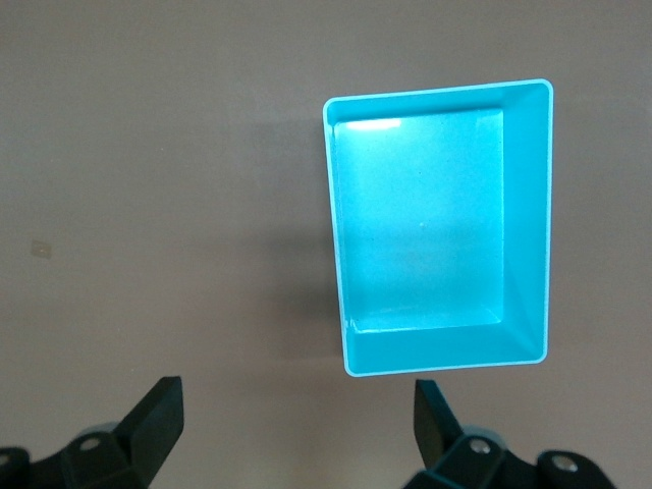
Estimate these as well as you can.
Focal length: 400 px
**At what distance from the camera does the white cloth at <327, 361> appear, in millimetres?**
not found

